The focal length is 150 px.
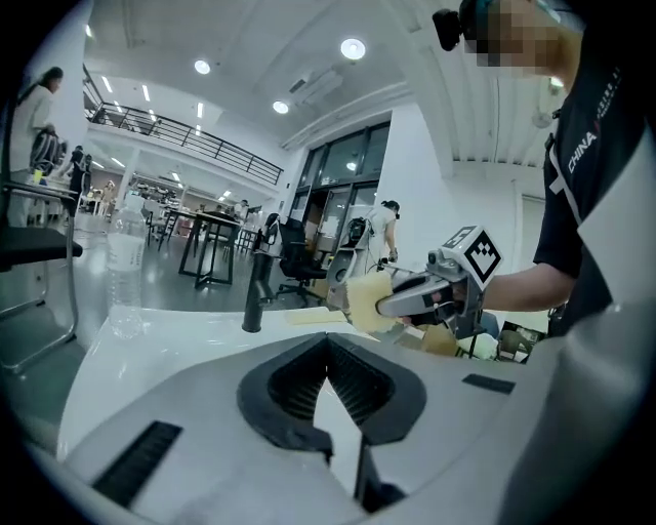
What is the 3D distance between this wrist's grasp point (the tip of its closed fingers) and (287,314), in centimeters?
36.6

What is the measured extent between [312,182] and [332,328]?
5.232 metres

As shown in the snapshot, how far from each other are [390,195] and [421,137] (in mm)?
1370

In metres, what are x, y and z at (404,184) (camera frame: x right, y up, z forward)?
(1.387, 1.351, 2.458)

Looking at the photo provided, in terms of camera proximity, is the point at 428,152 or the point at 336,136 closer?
the point at 428,152

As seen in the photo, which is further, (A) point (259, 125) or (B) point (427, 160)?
(A) point (259, 125)

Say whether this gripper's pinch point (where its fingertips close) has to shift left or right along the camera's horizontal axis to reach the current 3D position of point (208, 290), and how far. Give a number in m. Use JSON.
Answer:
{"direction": "left", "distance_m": 1.257}

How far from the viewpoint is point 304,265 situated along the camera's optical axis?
6.099 ft

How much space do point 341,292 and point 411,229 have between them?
1514 millimetres

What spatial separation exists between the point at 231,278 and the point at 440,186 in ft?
10.796

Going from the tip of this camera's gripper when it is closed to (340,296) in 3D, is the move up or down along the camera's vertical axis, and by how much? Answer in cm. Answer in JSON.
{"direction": "down", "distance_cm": 46.7}

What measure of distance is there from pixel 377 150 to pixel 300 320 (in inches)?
174.88

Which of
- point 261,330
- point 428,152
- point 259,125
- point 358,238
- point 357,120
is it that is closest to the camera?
point 261,330

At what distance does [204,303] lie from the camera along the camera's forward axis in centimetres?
114.1

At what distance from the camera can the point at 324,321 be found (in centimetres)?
46.5

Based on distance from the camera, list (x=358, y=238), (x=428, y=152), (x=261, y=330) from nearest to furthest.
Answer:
(x=261, y=330) < (x=358, y=238) < (x=428, y=152)

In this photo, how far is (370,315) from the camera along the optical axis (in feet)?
0.697

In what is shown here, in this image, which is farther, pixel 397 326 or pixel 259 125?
pixel 259 125

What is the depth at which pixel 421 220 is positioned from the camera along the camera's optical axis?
2190 mm

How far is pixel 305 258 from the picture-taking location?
6.212ft

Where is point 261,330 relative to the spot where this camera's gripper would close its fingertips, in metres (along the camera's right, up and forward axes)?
(-0.162, -0.116, 0.219)

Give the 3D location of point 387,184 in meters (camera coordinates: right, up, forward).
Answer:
(1.165, 1.441, 2.691)

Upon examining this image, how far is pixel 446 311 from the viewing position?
191 millimetres

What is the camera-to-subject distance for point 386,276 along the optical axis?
22.0cm

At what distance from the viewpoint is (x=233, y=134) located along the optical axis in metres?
4.155

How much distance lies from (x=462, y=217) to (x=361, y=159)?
9.779 feet

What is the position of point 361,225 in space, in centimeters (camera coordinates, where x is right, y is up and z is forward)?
(38.3, 38.2, 169.8)
